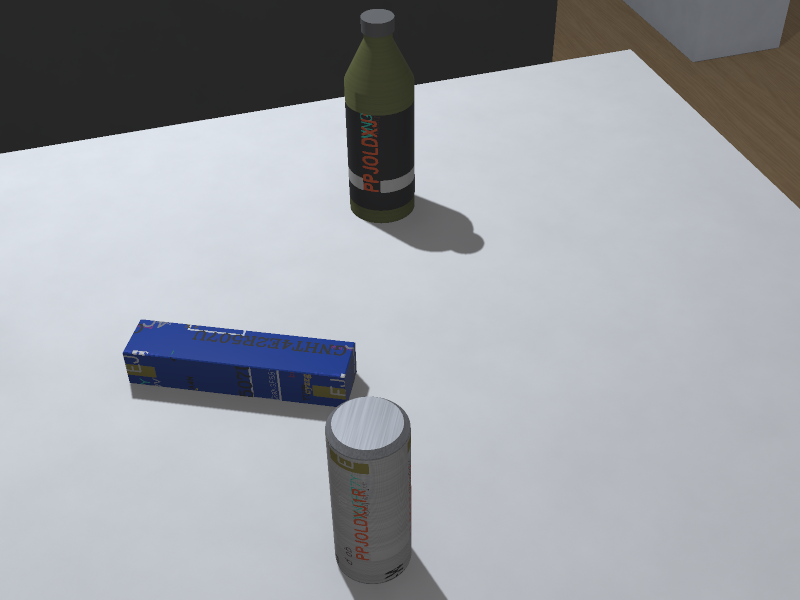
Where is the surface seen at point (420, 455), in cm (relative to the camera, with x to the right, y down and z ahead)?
(1.6, 11.9, 80.6)

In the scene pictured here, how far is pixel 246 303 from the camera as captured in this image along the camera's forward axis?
3.105 feet

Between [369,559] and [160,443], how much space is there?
0.215 m

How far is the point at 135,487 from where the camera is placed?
2.576 ft

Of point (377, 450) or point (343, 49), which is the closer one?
point (377, 450)

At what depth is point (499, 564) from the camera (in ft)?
2.392

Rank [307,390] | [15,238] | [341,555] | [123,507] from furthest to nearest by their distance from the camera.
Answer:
[15,238], [307,390], [123,507], [341,555]

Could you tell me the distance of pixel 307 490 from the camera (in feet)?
2.563

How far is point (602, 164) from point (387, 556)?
566mm

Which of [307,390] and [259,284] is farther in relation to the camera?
[259,284]

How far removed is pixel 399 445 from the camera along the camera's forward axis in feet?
2.097

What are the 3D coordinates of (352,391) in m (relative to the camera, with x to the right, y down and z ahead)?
(-0.039, 0.075, 0.860)

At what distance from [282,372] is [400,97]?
287mm

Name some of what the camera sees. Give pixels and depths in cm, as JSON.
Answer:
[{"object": "can", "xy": [370, 488], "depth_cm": 64.9}]

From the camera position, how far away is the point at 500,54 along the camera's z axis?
5.064ft

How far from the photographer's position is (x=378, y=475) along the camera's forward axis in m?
0.643

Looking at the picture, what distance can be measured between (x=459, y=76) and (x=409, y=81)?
0.604 m

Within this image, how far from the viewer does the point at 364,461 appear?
2.078 ft
